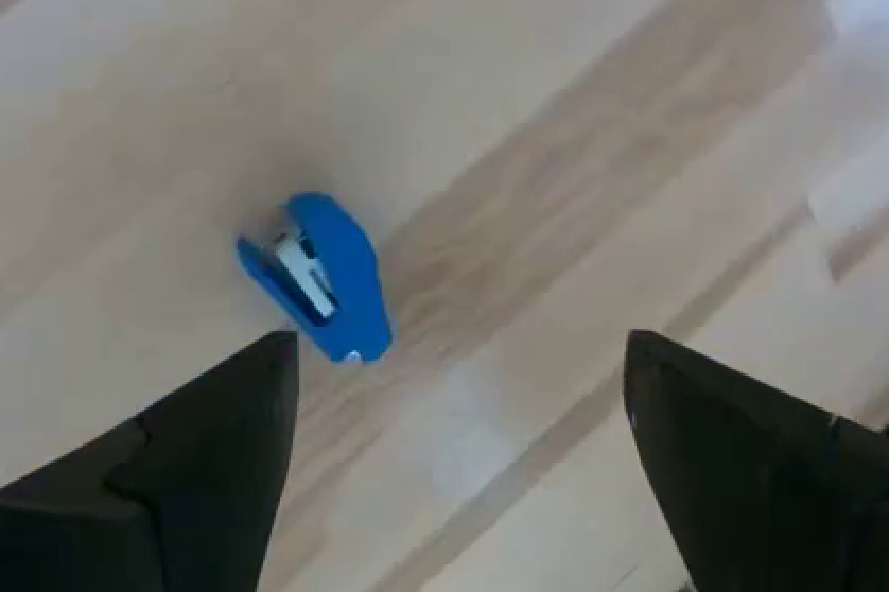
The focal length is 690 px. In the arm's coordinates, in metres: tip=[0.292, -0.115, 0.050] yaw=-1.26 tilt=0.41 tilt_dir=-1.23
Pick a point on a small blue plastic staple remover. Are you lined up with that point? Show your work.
Small blue plastic staple remover: pixel (319, 279)
Spot straight below the gripper: (369, 266)
Offset right in the image: about -0.011 m
Offset up in the image: about -0.002 m
Image right, in the arm's axes = (cos(yaw), sin(yaw)) = (cos(-1.26), sin(-1.26)) = (0.306, -0.952)
Image up, in the arm's axes = (-sin(yaw), cos(yaw)) = (0.952, 0.306)
Move = offset right * image right + offset up * image up = -0.011 * (0.306, -0.952) + (-0.002) * (0.952, 0.306) = (-0.005, 0.010) m
Target = tip + move = (0.292, -0.115) + (-0.005, 0.010) = (0.287, -0.105) m
Distance to move = sqrt((-0.005)^2 + 0.010^2) = 0.011 m
Lined up (within 0.02 m)? 0.011 < 0.02, so yes
